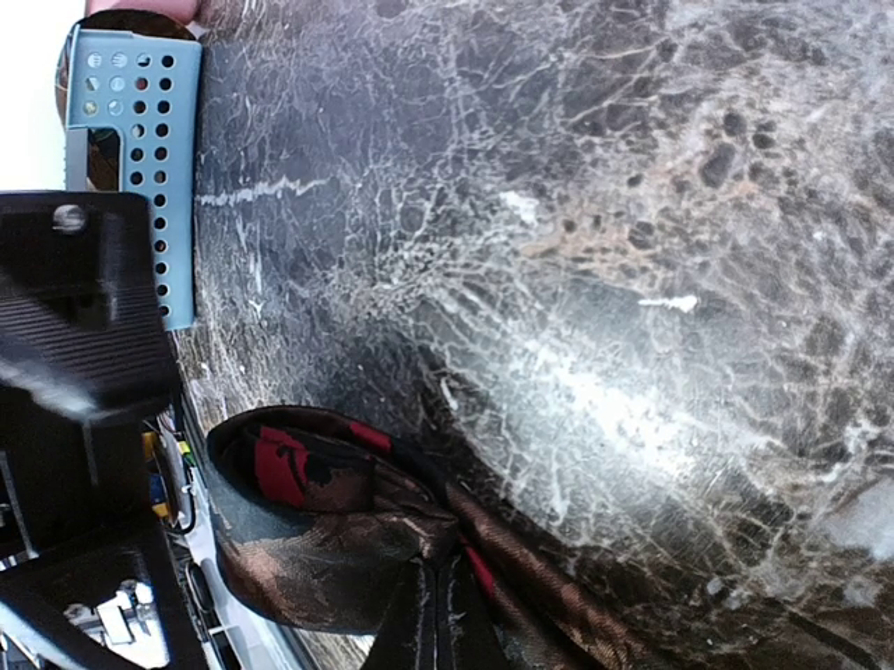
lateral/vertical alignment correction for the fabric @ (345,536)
left: 1.7 cm, up: 1.7 cm

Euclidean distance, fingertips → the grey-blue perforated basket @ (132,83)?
29.0 cm

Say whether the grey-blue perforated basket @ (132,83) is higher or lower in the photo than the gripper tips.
higher

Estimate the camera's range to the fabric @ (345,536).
8.4 cm

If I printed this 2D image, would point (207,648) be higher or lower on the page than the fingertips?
lower

